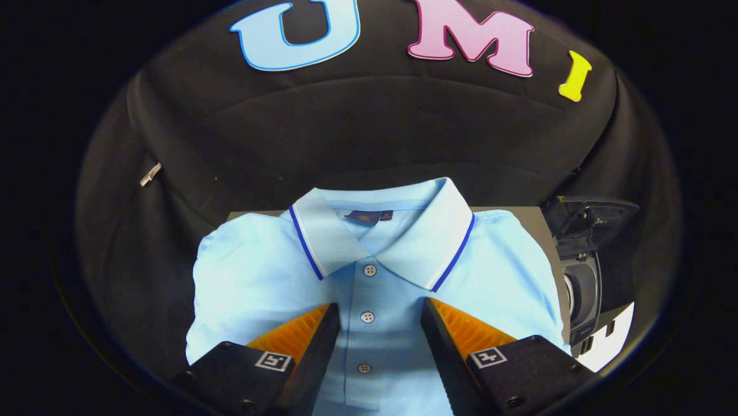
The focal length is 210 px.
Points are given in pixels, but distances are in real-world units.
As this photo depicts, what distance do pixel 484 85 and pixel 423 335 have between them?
25.16 inches

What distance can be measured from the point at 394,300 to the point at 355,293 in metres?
0.030

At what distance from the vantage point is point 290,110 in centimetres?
49.3

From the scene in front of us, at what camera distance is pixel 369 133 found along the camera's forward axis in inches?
22.94

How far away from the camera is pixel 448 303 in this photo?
5.16 inches

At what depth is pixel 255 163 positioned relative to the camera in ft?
2.120

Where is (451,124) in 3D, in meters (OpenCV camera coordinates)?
(0.240, -0.290, 0.546)

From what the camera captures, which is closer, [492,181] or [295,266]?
[295,266]

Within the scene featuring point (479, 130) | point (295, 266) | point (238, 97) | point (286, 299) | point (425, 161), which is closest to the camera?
point (286, 299)

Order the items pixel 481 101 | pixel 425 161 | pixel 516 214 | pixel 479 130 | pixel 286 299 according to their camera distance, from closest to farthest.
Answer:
pixel 286 299 < pixel 516 214 < pixel 481 101 < pixel 479 130 < pixel 425 161

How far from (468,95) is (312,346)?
65.2cm

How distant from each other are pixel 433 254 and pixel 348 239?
7.2 centimetres

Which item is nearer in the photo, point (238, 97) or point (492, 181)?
point (238, 97)

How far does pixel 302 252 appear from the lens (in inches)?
6.96

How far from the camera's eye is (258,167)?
26.01 inches

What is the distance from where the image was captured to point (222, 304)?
0.137 meters

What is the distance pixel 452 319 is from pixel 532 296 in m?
0.089

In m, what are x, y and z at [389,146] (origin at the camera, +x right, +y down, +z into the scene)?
(0.061, -0.220, 0.619)

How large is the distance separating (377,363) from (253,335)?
0.102m

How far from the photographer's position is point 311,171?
0.697 metres

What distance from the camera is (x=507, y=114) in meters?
0.480

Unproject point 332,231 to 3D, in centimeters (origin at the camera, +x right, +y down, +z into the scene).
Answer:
(-3.2, 2.3, 18.1)

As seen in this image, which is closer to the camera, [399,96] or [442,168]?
[399,96]
